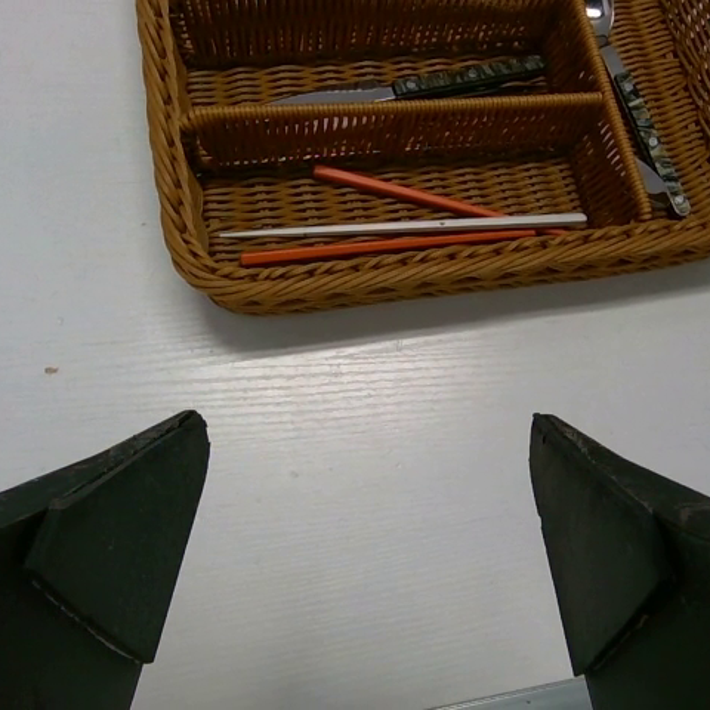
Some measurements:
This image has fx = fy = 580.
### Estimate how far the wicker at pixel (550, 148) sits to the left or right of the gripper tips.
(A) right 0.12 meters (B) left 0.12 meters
(A)

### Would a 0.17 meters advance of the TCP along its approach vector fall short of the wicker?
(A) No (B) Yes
(B)

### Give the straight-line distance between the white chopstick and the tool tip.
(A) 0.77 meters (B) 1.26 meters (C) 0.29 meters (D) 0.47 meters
(C)

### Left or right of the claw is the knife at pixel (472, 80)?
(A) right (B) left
(A)

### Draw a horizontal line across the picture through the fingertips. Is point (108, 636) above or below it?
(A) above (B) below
(B)

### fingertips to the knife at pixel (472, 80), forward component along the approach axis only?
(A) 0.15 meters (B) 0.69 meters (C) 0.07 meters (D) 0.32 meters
(D)

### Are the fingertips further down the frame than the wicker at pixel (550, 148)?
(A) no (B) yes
(B)

